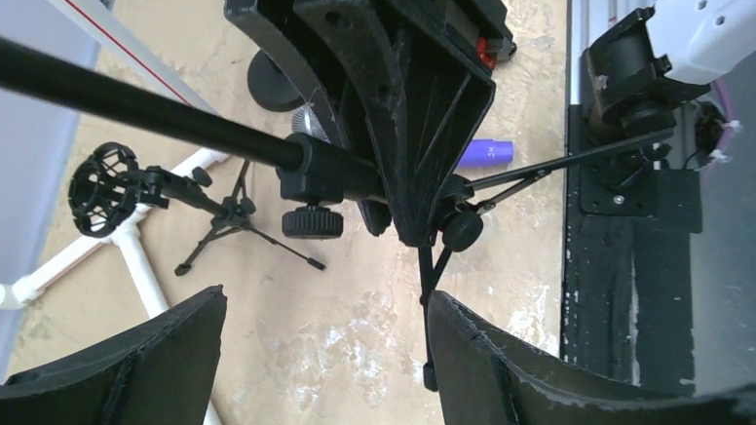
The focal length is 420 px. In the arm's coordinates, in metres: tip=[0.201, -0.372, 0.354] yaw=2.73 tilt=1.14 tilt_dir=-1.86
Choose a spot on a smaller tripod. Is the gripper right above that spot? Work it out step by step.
Smaller tripod: pixel (111, 185)
Where the gripper would land: (420, 332)
Offset right in the picture ≈ -0.263 m
Offset up in the picture ≈ 0.128 m
Picture right, in the arm's axes = (cos(yaw), sin(yaw)) = (cos(2.73), sin(2.73)) = (-0.916, 0.400)
Picture up, in the arm's axes = (-sin(yaw), cos(yaw)) = (-0.400, -0.916)
Move = offset right × picture right + offset up × picture up = -0.263 × (-0.916, 0.400) + 0.128 × (-0.400, -0.916) = (0.190, -0.222) m
Target = tip + move = (0.201, -0.372) + (0.190, -0.222) = (0.391, -0.594) m
Length of the move = √(0.190² + (-0.222)²) = 0.292 m
Lined up (within 0.02 m)? 0.292 ≥ 0.02, so no
